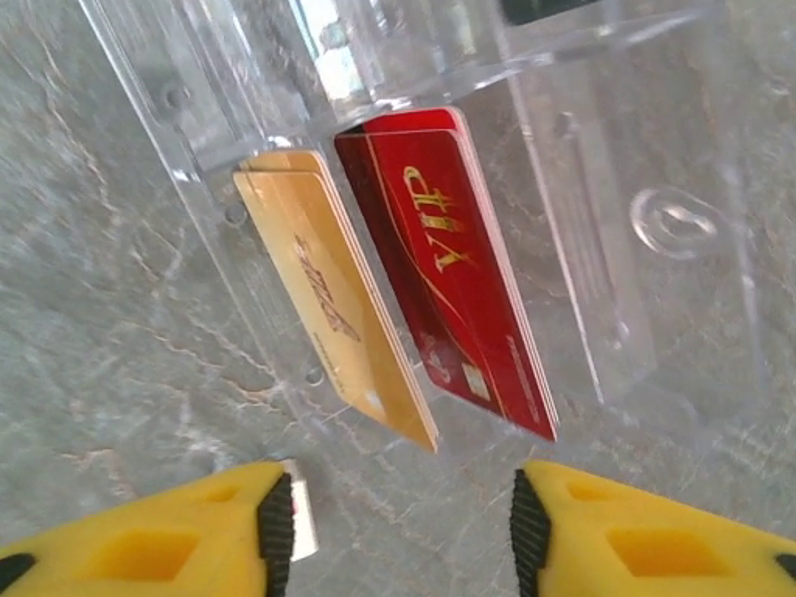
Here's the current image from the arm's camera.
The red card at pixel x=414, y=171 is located 7.5 centimeters from the end effector's fingertips.
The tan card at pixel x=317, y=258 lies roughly 7.8 centimeters from the fingertips.
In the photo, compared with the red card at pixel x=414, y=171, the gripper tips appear lower.
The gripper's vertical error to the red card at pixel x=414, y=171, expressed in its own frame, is 2.9 centimeters up.
